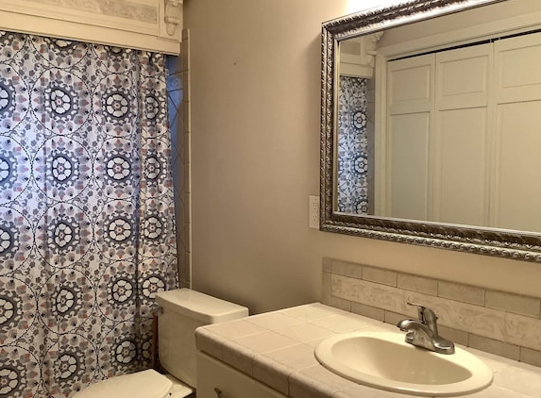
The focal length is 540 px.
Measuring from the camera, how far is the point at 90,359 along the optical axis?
2.56m

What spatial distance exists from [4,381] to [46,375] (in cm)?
18

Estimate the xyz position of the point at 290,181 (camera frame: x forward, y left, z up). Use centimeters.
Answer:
(218, -8, 7)

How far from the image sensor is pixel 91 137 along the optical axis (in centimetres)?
255

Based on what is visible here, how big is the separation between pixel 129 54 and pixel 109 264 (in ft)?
3.35

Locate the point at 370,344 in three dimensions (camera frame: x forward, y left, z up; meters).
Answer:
(1.61, -0.30, -0.44)

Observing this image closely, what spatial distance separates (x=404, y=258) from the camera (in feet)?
5.71

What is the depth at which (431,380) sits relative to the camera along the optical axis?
4.78 feet

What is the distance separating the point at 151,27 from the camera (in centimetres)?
266

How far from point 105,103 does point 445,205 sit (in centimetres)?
170

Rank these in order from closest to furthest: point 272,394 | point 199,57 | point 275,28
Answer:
point 272,394 → point 275,28 → point 199,57

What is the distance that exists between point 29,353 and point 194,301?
0.75m

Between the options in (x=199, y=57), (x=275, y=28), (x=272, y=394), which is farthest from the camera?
(x=199, y=57)

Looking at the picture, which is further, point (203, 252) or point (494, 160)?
point (203, 252)

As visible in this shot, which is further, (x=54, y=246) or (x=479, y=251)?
(x=54, y=246)

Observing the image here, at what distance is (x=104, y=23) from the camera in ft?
8.24

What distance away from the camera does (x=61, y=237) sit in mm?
2465

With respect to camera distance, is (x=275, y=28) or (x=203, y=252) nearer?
(x=275, y=28)

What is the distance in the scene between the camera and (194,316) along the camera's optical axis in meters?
2.28

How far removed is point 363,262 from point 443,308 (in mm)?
350

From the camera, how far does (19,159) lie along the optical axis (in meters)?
2.34

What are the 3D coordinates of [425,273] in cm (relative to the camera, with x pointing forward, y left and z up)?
(168, -48, -23)

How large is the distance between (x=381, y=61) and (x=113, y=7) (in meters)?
1.40
